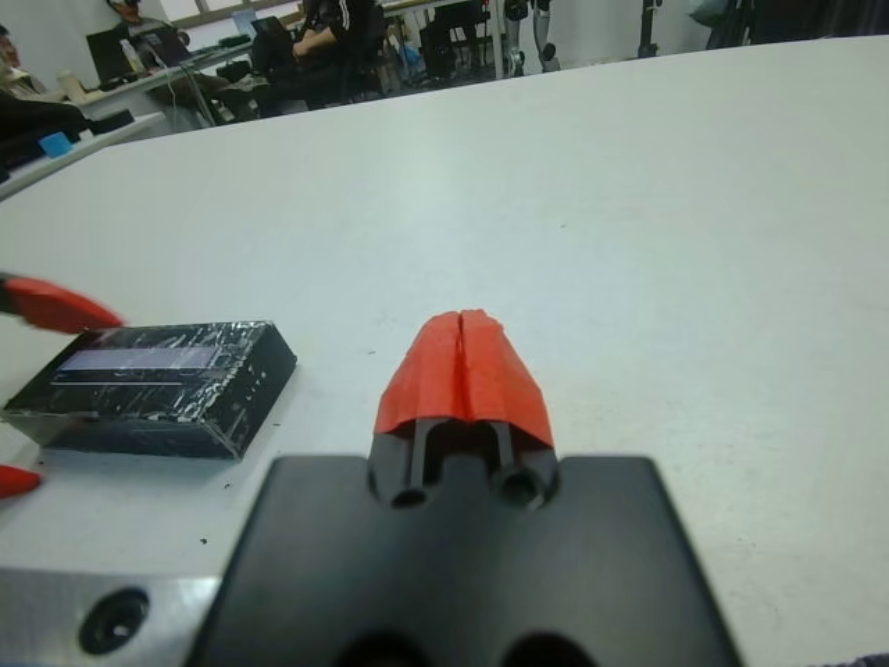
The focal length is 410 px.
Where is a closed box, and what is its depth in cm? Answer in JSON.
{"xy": [157, 386], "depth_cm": 15.8}
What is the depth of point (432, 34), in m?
2.601
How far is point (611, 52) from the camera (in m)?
2.458
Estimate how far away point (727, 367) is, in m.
0.145
